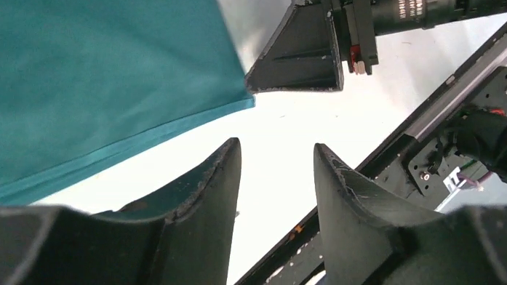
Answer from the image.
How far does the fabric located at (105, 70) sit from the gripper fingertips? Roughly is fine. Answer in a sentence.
I'd put it at 7 inches.

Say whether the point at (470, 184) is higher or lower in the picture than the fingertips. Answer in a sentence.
The point at (470, 184) is lower in the picture.

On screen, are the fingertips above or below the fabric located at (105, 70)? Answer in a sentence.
The fingertips appear below the fabric located at (105, 70) in the camera image.

